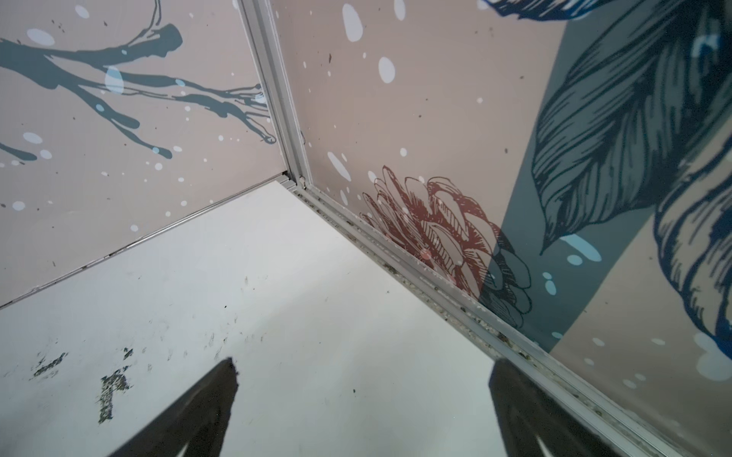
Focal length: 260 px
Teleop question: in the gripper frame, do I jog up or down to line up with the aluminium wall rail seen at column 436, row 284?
Down.
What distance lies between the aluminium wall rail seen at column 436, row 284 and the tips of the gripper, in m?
Approx. 0.28 m.
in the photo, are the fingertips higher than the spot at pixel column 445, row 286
No.
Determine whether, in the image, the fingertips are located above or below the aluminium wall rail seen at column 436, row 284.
Below.
